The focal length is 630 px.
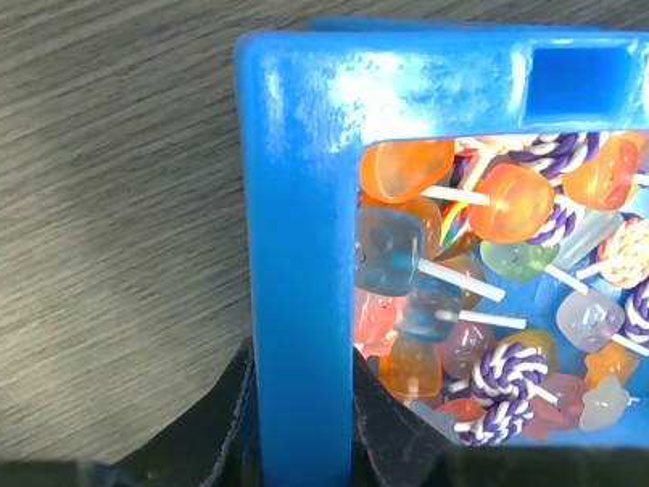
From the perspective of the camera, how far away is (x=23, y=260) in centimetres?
16.5

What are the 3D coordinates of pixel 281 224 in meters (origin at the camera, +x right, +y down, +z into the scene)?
(-0.006, -0.002, 0.081)

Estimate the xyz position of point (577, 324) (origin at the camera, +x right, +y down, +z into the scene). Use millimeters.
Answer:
(89, 29, 221)

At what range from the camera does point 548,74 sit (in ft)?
0.282

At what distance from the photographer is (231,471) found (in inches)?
2.82

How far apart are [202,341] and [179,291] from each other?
18mm

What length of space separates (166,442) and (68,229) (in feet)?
0.331

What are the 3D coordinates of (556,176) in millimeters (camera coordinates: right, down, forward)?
(72, -21, 197)

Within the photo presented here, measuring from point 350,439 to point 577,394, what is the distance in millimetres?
167

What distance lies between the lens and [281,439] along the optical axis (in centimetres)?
9.0

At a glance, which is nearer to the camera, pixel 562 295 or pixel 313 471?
pixel 313 471

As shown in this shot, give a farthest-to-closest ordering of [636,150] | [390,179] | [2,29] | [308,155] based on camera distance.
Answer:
1. [636,150]
2. [390,179]
3. [2,29]
4. [308,155]

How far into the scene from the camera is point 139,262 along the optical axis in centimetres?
17.7

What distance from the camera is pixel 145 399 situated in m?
0.192

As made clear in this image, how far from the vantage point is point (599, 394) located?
0.229 metres

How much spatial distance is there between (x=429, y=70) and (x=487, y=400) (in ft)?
0.525

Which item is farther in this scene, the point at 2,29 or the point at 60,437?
the point at 60,437

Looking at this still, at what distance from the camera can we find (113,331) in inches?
7.11

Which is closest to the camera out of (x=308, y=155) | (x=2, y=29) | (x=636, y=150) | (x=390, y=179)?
(x=308, y=155)

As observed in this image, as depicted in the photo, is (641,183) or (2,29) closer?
(2,29)

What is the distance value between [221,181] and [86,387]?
0.238ft

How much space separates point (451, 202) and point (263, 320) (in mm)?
116

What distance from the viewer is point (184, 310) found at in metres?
0.187
